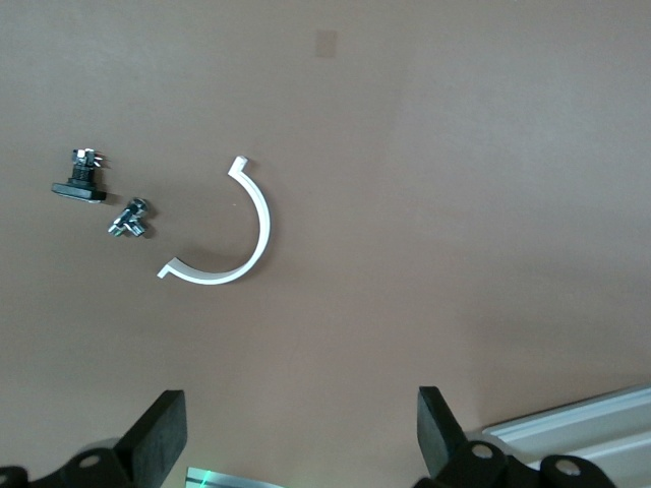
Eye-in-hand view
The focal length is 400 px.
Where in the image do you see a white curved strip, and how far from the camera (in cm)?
x=264, y=225, 50.8 cm
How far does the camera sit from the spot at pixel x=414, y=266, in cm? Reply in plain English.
It's roughly 52.4 cm from the lens.
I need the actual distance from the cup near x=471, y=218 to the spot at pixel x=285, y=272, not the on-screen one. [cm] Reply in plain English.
I don't see any cup in this image.
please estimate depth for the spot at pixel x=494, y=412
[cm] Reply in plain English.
Somewhere near 57.0 cm.
